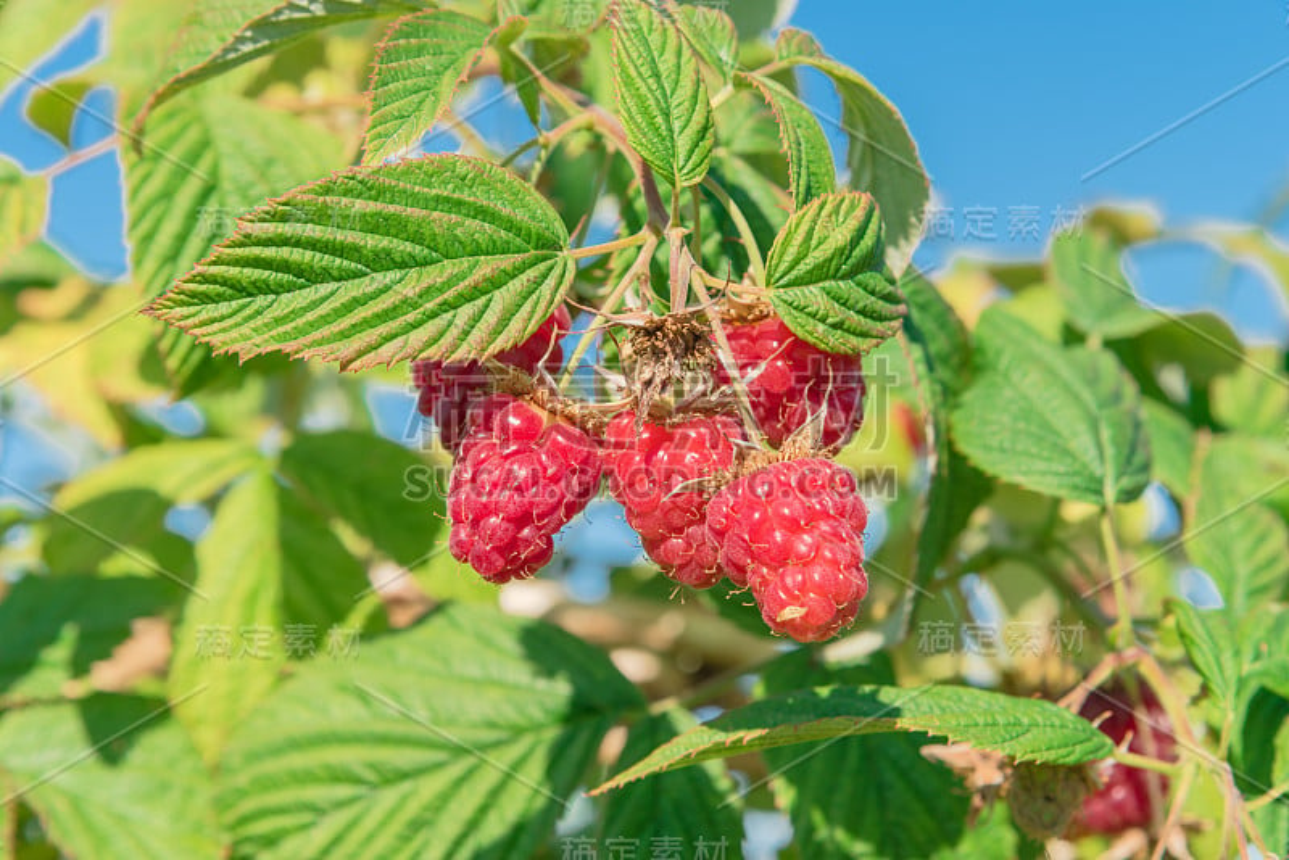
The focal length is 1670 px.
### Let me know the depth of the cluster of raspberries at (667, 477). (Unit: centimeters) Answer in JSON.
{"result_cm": 20.4}

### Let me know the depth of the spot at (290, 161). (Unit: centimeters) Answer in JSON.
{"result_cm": 26.9}

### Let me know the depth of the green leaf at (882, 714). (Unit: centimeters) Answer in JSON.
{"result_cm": 22.2}

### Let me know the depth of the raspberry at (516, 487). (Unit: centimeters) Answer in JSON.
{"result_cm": 20.4}

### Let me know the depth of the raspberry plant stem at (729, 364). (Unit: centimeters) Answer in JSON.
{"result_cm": 19.9}

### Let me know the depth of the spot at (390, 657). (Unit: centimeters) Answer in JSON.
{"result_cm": 28.4}

